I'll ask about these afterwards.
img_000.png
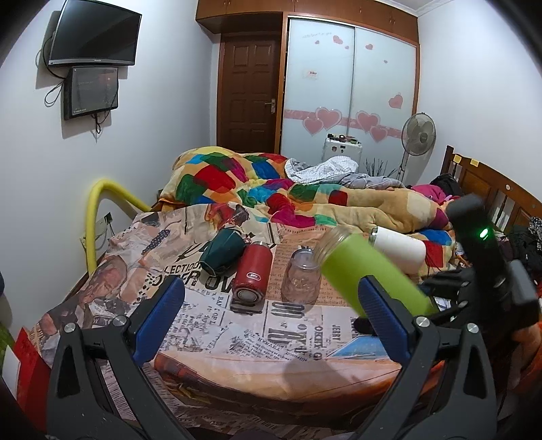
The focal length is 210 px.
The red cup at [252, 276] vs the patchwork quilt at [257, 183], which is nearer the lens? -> the red cup
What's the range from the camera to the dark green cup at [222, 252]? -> 38.6 centimetres
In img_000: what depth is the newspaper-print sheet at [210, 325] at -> 30.7 centimetres
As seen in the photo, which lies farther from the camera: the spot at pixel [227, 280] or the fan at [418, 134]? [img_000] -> the fan at [418, 134]
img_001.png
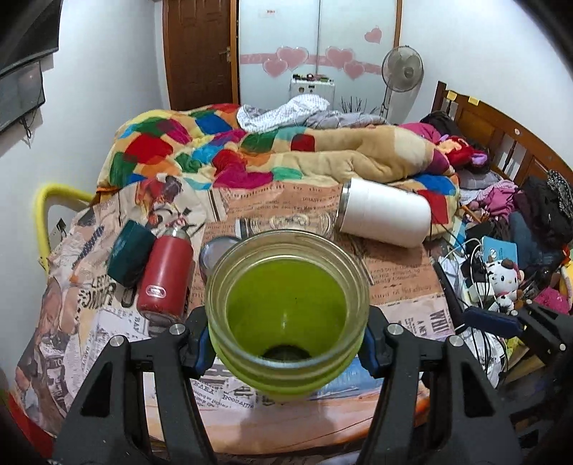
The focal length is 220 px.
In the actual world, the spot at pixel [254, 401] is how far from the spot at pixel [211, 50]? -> 287.0 centimetres
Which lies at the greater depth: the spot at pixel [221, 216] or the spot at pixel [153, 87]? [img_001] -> the spot at pixel [153, 87]
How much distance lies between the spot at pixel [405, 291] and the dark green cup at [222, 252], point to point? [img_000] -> 31.8 centimetres
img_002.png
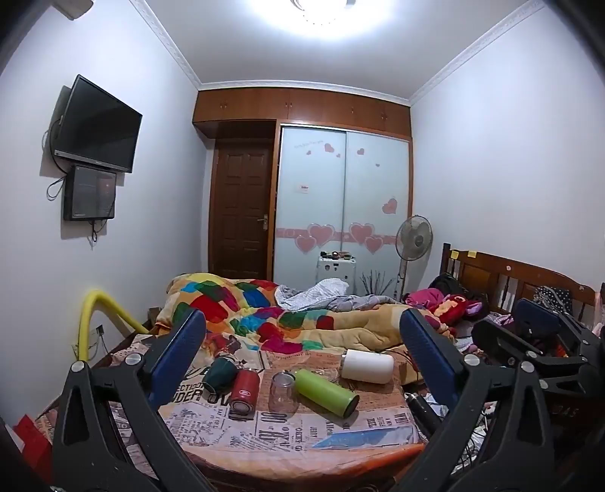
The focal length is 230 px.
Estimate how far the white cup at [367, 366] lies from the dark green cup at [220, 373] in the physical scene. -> 36.6 centimetres
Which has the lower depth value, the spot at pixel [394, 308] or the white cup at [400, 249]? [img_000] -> the spot at pixel [394, 308]
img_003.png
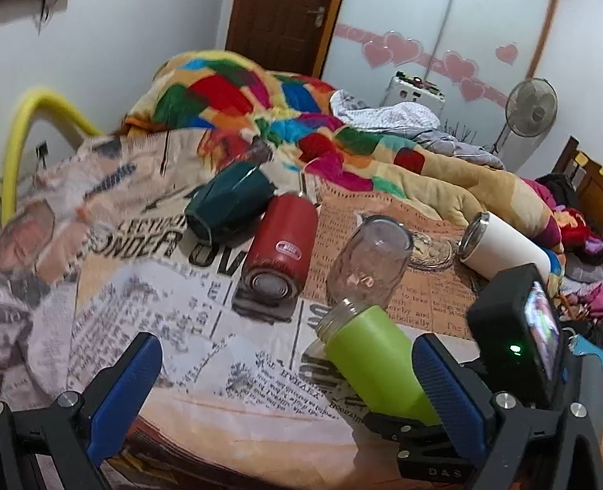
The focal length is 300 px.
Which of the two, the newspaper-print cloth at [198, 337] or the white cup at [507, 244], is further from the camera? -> the white cup
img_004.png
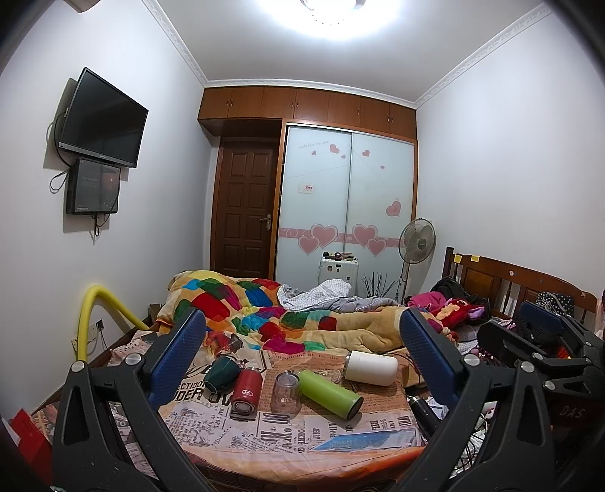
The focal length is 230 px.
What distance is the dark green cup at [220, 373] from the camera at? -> 46.3 centimetres
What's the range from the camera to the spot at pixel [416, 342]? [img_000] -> 5.5 centimetres
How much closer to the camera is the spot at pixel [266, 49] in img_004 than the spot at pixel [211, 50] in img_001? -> 23.5 centimetres
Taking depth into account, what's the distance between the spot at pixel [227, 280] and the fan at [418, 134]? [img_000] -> 193.0 centimetres
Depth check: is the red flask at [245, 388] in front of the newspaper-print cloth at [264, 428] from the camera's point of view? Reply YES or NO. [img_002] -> NO
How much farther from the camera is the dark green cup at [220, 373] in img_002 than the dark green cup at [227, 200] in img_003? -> 17.4 centimetres
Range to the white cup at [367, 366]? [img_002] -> 51.5 centimetres
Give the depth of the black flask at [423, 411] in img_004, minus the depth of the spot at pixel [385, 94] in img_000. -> -130.0 centimetres
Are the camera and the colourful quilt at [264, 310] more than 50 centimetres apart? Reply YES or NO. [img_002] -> YES
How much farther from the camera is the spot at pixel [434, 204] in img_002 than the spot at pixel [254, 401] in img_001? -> 177.0 centimetres
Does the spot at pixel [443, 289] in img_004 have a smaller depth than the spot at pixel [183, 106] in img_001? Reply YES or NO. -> YES
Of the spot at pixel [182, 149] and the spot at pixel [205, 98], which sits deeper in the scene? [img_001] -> the spot at pixel [205, 98]
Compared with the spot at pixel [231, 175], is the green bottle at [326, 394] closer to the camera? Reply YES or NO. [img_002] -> YES
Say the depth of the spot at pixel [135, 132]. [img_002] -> 115.0 centimetres
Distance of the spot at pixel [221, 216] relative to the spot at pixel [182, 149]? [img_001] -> 38.1 centimetres
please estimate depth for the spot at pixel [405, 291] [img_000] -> 15.4 centimetres
